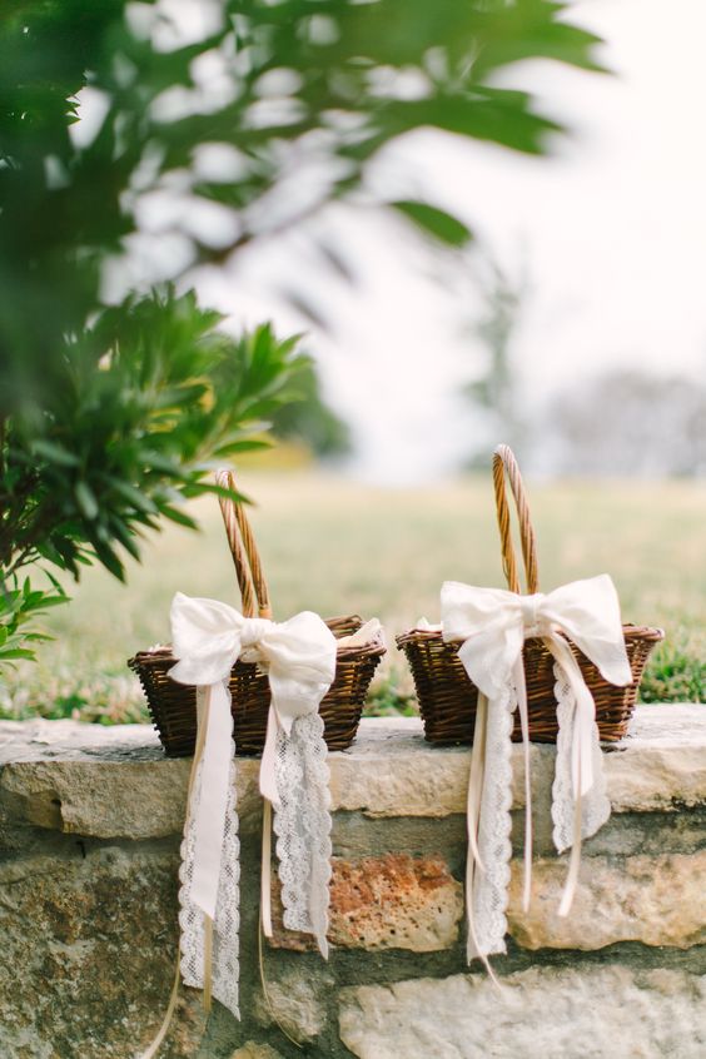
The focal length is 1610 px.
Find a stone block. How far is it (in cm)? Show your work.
Position in the image: (386, 906)
Opposite edges: (273, 919), (461, 896)
Span in the image = sqrt((461 - 273)^2 + (919 - 896)^2) = 189 px
Real span ≈ 16.1 cm
Distance from the camera = focal length * real span / span in the image = 1610 * 16.1 / 189 = 137.1 cm
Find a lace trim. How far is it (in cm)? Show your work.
Position in the image: (222, 906)
Opposite edges: (217, 999), (234, 746)
Span in the image = sqrt((234 - 217)^2 + (999 - 746)^2) = 254 px
Real span ≈ 21.1 cm
Distance from the camera = focal length * real span / span in the image = 1610 * 21.1 / 254 = 133.7 cm
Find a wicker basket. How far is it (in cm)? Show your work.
Position in the image: (455, 681)
Opposite edges: (497, 448), (535, 741)
Span in the image = sqrt((535 - 497)^2 + (741 - 448)^2) = 295 px
Real span ≈ 25.1 cm
Distance from the camera = focal length * real span / span in the image = 1610 * 25.1 / 295 = 137.0 cm
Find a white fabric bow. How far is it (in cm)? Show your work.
Position in the image: (279, 776)
Opposite edges: (234, 1013), (260, 619)
Span in the image = sqrt((260 - 234)^2 + (1013 - 619)^2) = 395 px
Real span ≈ 32.5 cm
Distance from the camera = focal length * real span / span in the image = 1610 * 32.5 / 395 = 132.5 cm
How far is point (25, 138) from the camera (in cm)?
76.5
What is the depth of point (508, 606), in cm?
132.7
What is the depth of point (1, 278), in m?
0.742
